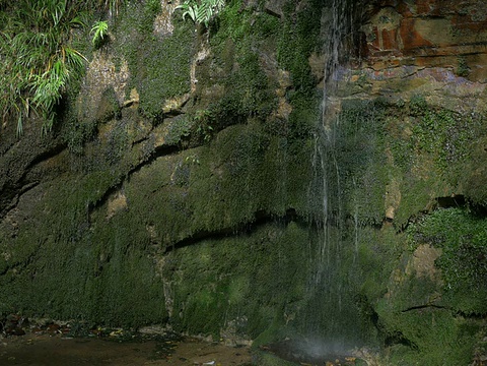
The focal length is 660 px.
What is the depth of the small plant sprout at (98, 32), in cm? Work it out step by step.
Edge pixels: (99, 21), (99, 47)
Real size ≈ 24.7 cm
Size in pixels = 47 − 21 = 26 px
Depth = focal length × real size / size in pixels = 660 × 24.7 / 26 = 627.0 cm
